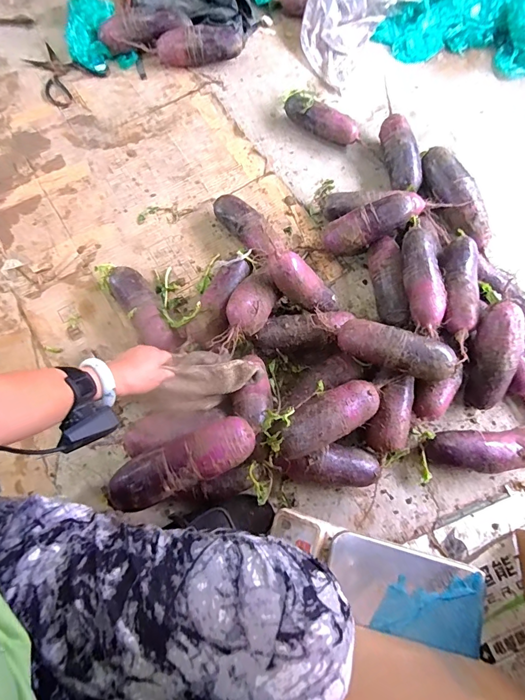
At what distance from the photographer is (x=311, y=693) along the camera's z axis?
272 millimetres

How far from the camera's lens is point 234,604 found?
0.29 m

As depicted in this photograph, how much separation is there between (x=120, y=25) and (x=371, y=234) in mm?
837

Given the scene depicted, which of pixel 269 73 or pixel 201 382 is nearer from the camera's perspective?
pixel 201 382

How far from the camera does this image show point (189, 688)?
27.9 centimetres

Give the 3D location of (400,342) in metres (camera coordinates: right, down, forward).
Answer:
(0.219, -0.012, 0.601)

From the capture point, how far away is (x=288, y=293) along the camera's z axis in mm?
680

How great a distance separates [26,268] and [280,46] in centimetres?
86.0

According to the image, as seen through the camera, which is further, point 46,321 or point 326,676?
point 46,321

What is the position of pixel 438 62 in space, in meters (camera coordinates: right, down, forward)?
(0.454, -0.741, 0.977)

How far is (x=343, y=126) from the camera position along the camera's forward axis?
844mm

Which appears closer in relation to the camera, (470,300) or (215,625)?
(215,625)

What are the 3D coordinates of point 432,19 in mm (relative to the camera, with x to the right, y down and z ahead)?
(436, -845, 969)

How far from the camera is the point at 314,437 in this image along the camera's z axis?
583 mm

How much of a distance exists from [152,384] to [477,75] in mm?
1110

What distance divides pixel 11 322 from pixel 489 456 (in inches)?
36.38

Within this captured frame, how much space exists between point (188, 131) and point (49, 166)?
0.34 metres

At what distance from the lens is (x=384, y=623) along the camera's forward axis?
0.53 meters

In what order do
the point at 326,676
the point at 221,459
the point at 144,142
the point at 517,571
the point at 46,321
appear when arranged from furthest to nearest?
the point at 144,142
the point at 46,321
the point at 517,571
the point at 221,459
the point at 326,676

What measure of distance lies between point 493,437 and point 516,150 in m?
0.71

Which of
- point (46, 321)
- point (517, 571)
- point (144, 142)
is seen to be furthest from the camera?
point (144, 142)

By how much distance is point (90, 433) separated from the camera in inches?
17.86

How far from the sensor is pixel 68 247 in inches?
31.57
